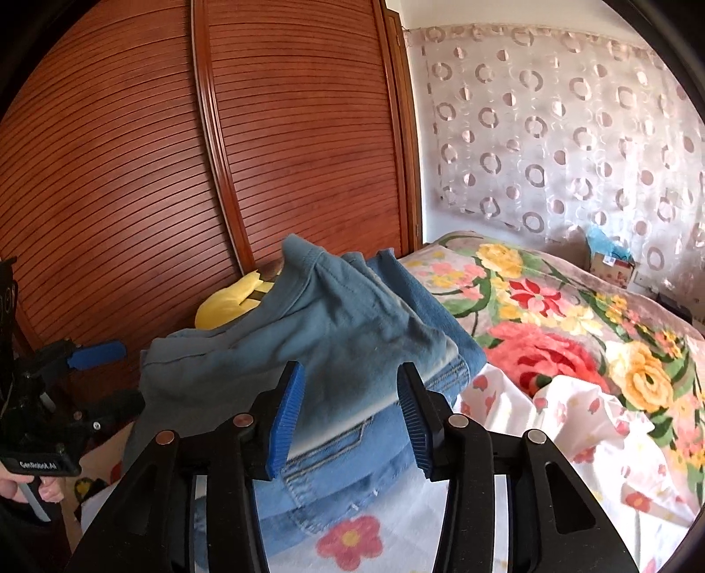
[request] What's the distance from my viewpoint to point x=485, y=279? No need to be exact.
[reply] Roughly 90 cm.
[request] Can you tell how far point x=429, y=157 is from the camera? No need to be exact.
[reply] Roughly 188 cm.
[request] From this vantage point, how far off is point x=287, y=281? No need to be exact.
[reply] Roughly 25 cm.
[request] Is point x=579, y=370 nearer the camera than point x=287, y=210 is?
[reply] Yes.
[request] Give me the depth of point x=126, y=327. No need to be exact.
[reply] Roughly 60 cm.
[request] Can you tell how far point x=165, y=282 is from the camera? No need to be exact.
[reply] Roughly 66 cm.
